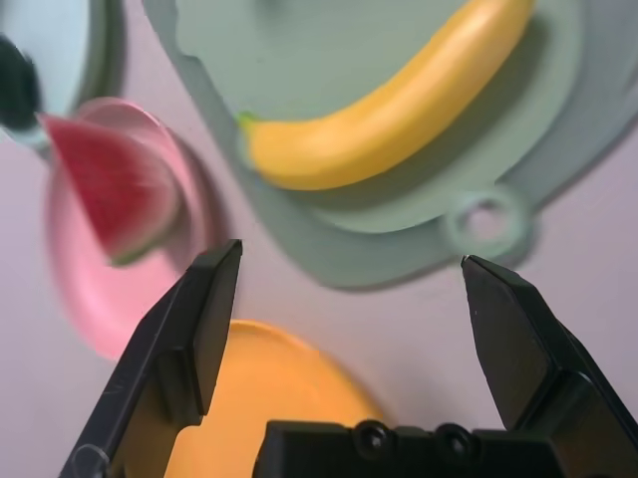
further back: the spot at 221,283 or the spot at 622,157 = The spot at 622,157
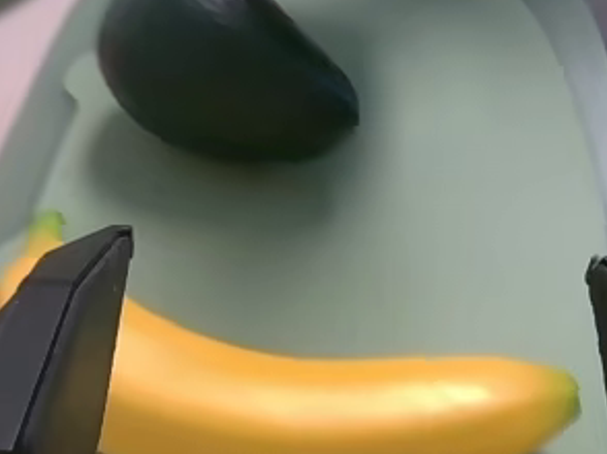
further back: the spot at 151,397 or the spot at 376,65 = The spot at 376,65
